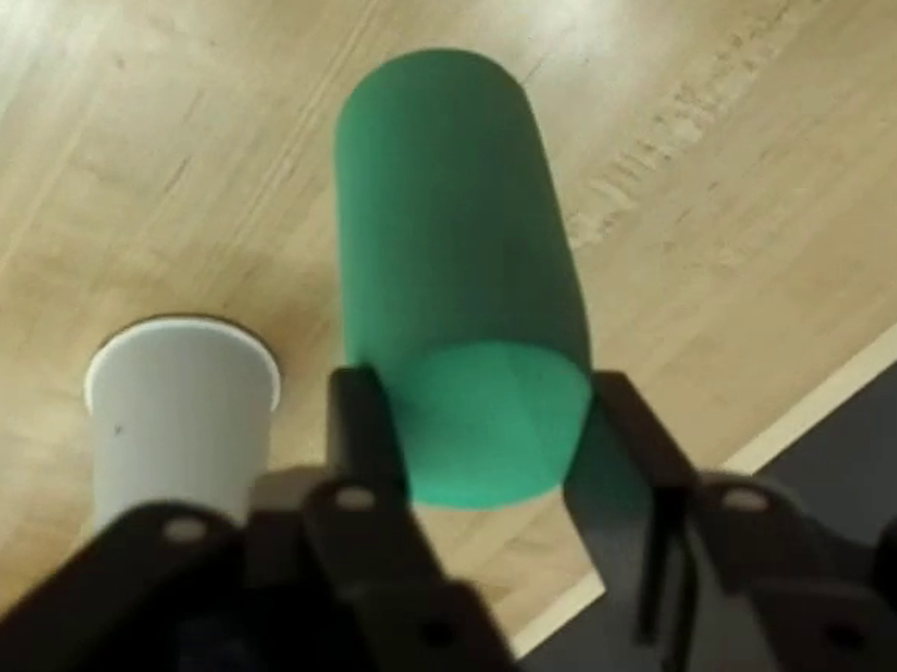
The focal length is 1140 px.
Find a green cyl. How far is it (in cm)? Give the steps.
Pixel: (462, 299)
Endpoints: (343, 301), (570, 256)
Size in pixels = sqrt((570 - 343)^2 + (301 - 256)^2) = 231 px
Physical size ≈ 3.5 cm
Depth = focal length * physical size / size in pixels = 1140 * 3.5 / 231 = 17.3 cm
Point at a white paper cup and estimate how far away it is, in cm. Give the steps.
Pixel: (187, 374)
Endpoints: (92, 425), (270, 416)
Size in pixels = sqrt((270 - 92)^2 + (425 - 416)^2) = 178 px
Physical size ≈ 6.7 cm
Depth = focal length * physical size / size in pixels = 1140 * 6.7 / 178 = 42.9 cm
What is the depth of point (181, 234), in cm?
41.4
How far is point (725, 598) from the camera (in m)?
0.110
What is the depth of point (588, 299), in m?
0.435
